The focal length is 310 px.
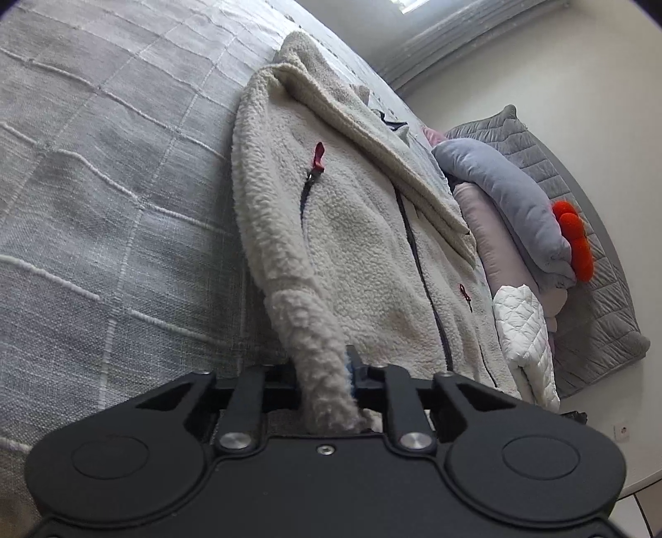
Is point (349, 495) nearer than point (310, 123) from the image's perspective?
Yes

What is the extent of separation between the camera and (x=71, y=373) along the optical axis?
8.7 cm

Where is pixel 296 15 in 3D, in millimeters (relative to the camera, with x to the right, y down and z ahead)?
(-95, -921, 774)

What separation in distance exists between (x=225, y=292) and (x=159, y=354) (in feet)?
0.185

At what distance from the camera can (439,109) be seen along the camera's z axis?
2150 mm

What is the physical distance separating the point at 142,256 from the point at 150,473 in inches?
4.73

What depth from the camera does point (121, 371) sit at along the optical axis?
0.106 metres

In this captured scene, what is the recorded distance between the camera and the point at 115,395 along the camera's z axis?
99 mm

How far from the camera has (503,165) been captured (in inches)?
40.26

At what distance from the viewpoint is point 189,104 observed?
20.2 centimetres

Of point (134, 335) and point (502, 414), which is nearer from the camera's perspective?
point (502, 414)

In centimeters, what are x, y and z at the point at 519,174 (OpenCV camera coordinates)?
(79.3, -42.1, 100.6)

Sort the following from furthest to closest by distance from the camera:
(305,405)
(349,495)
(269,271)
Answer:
(269,271) > (305,405) > (349,495)

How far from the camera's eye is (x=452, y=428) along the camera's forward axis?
0.073 m

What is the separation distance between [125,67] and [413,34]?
2.758 metres

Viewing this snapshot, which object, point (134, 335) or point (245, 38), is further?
point (245, 38)

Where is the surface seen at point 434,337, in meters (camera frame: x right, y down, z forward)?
(0.113, 0.060, 0.295)

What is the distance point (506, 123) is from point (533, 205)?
1.142 m

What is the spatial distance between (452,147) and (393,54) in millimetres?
1489

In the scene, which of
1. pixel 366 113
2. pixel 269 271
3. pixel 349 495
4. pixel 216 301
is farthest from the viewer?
pixel 366 113

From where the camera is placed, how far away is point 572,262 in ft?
3.047

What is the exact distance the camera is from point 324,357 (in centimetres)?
10.5

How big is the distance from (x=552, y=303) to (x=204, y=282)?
1.204 meters
